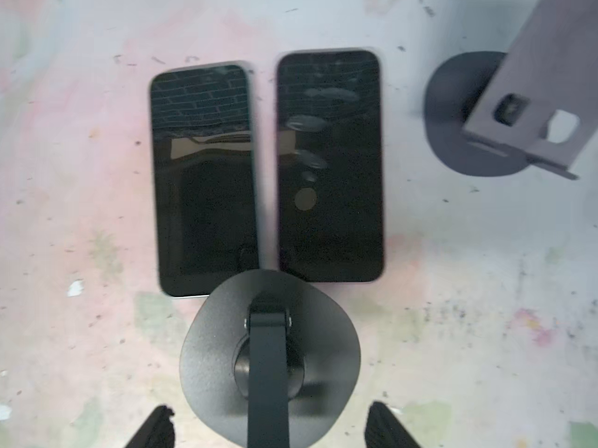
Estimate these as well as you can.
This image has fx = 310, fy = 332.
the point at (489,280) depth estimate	22 centimeters
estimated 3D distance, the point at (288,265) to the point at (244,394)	9 centimeters
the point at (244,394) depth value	13 centimeters
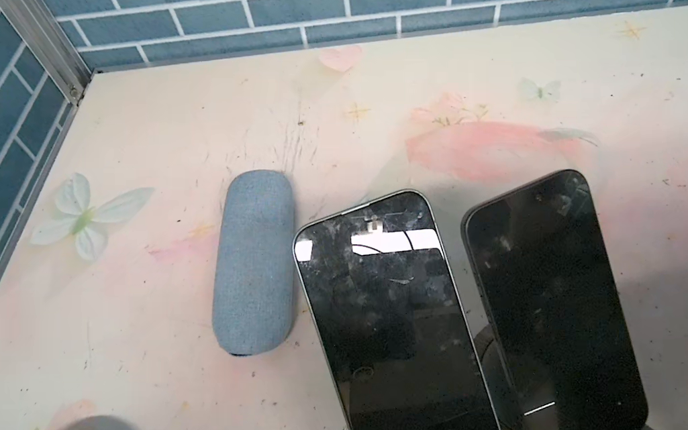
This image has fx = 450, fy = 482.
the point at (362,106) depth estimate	49 centimeters
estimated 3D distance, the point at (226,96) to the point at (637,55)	46 centimeters
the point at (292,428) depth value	32 centimeters
